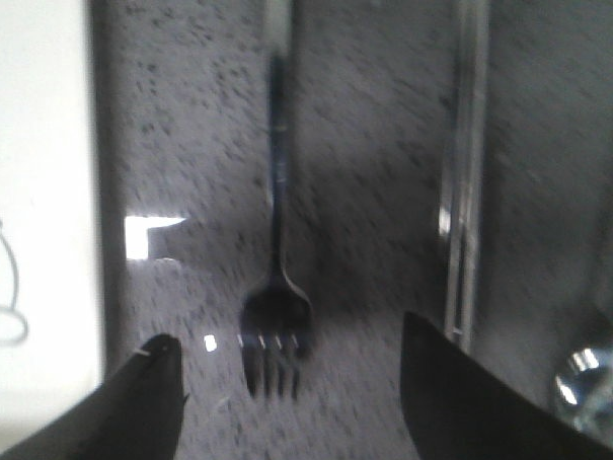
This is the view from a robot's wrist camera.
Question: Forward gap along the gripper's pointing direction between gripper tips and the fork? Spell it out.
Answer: six centimetres

